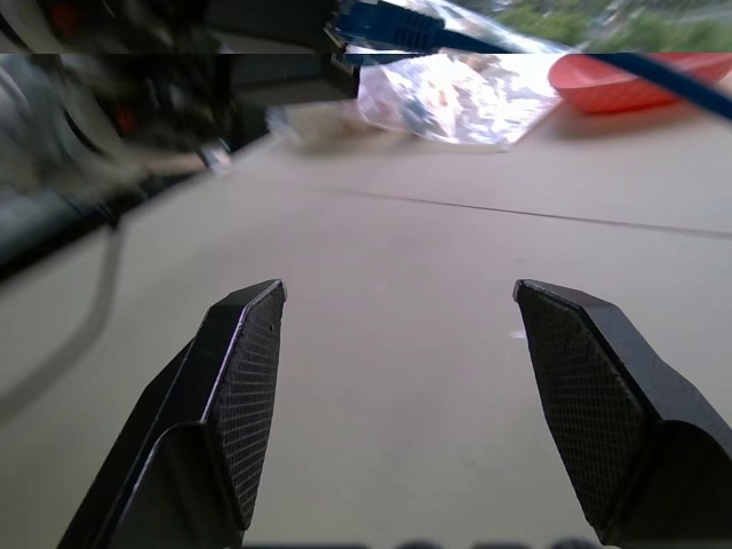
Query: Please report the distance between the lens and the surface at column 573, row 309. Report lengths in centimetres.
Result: 8 cm.
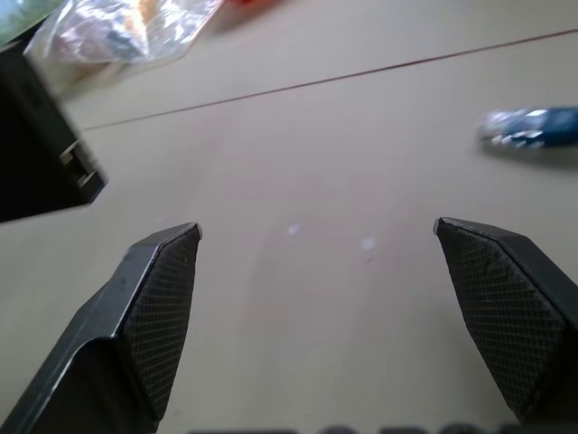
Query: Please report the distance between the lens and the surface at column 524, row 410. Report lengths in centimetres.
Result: 6 cm.
